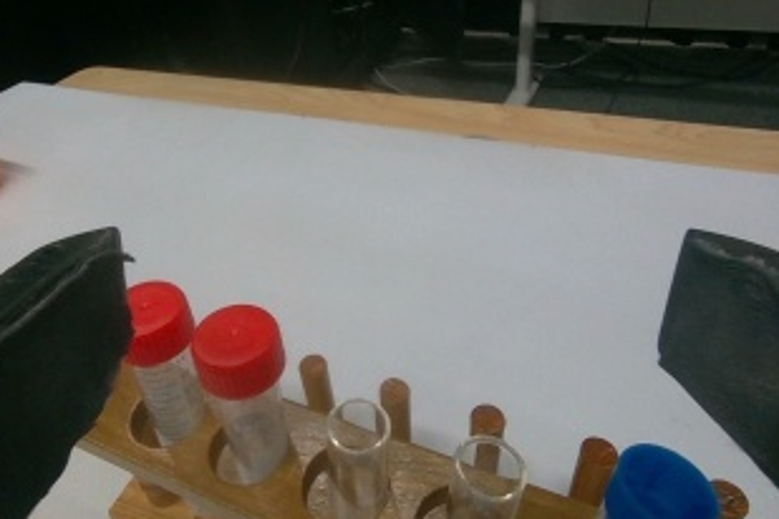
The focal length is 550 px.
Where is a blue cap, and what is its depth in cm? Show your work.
Location: (659, 490)
Opposite edges: (611, 482), (707, 482)
Size in the image = 707 - 611 = 96 px
True size: about 1.6 cm
Depth = focal length * true size / size in the image = 550 * 1.6 / 96 = 9.2 cm
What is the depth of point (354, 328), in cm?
29.3
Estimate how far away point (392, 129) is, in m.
0.457
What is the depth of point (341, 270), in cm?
33.0
